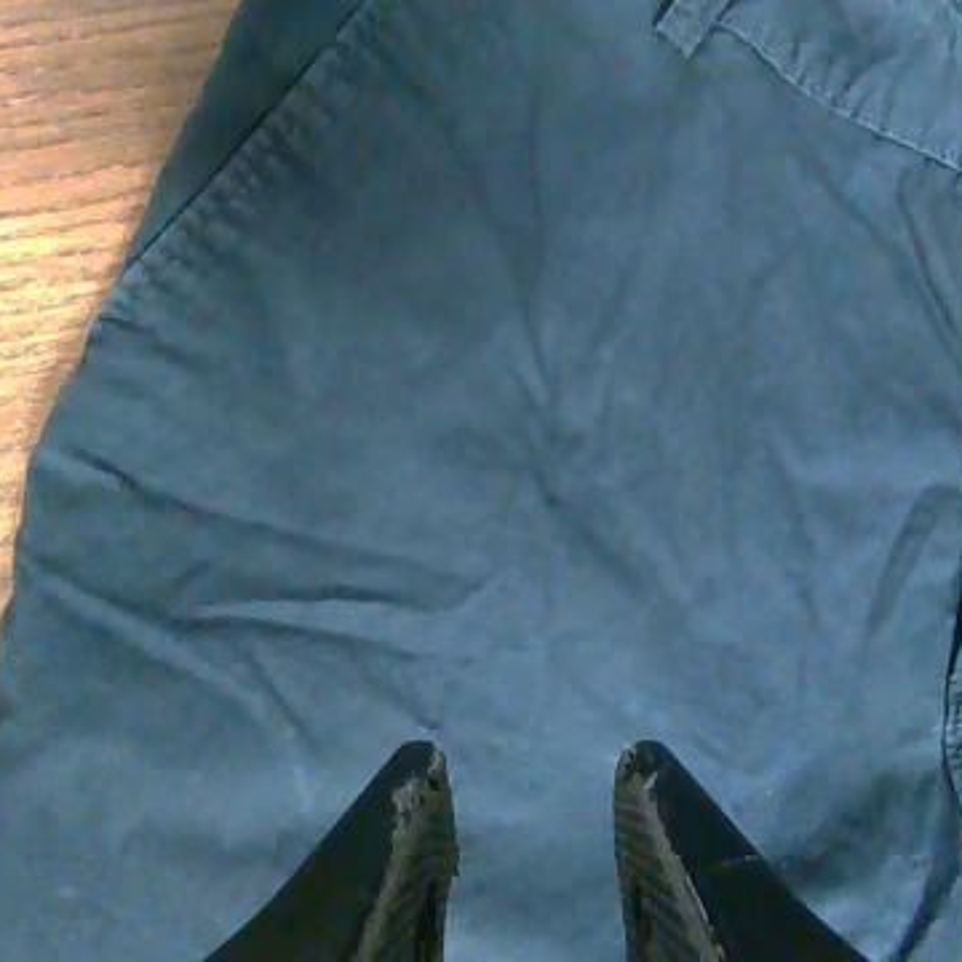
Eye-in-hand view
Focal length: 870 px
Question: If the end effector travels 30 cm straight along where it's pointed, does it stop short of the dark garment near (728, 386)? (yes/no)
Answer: no

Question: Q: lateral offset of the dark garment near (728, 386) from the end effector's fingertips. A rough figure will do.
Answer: 5 cm to the right

